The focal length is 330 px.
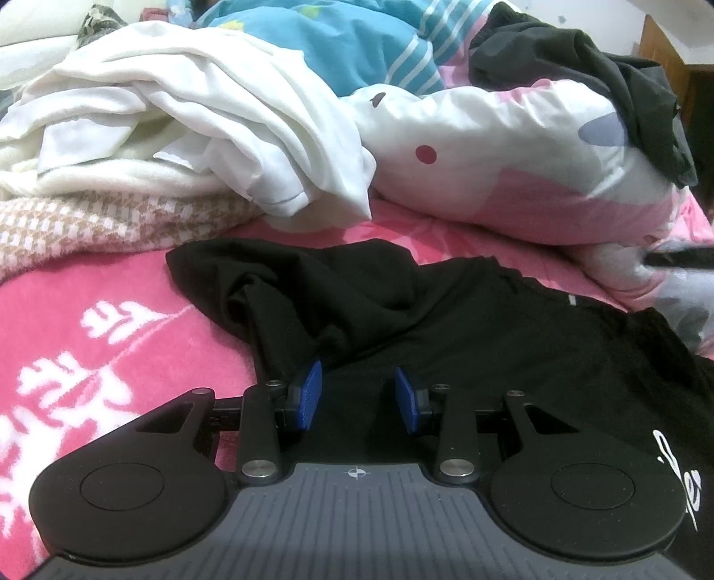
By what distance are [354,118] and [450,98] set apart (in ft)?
0.324

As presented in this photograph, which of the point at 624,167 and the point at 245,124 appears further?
the point at 624,167

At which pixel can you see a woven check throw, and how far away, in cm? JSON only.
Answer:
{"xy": [103, 223], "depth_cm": 15.9}

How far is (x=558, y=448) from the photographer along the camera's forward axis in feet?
0.202

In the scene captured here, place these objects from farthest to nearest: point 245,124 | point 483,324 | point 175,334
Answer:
point 483,324 > point 245,124 > point 175,334

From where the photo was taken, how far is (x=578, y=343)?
0.208 metres

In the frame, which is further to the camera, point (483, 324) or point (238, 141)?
point (483, 324)

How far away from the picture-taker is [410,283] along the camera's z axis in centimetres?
19.2

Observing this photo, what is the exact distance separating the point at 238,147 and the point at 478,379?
7.15 inches

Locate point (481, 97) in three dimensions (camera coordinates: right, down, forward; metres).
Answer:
(0.107, -0.172, 0.242)

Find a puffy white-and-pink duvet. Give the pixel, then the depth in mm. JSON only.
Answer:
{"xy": [513, 179], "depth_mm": 269}

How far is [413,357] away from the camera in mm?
164

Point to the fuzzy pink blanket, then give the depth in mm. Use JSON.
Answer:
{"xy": [103, 321], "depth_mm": 134}

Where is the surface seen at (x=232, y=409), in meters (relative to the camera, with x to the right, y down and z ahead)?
(-0.038, 0.035, 0.091)

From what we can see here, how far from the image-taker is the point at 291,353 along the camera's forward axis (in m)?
0.138

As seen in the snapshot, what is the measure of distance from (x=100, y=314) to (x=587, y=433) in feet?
0.679

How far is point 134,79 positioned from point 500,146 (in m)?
0.287

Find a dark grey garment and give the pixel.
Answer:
[625,98]

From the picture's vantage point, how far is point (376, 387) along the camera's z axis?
0.469 feet

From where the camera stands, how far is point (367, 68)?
35.3 cm

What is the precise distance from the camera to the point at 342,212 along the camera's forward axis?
0.238 metres
